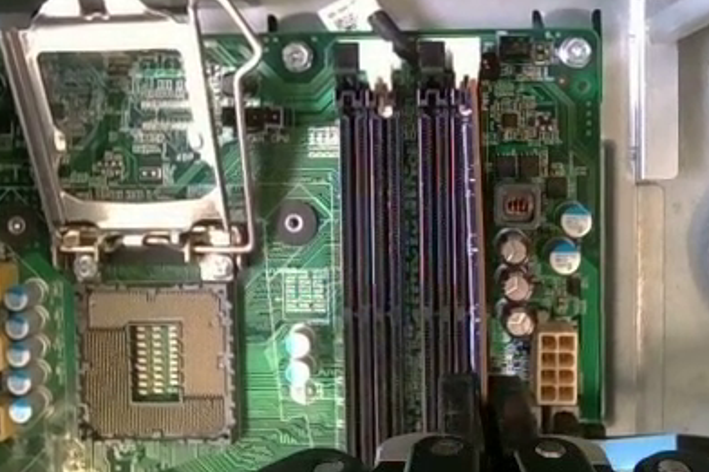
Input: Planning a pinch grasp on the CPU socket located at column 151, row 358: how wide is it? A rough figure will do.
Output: 4 centimetres
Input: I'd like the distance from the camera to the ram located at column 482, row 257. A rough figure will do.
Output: 18 centimetres
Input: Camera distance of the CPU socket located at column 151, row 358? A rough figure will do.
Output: 19 centimetres
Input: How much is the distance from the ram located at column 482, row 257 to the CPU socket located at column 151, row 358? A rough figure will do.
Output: 9 centimetres
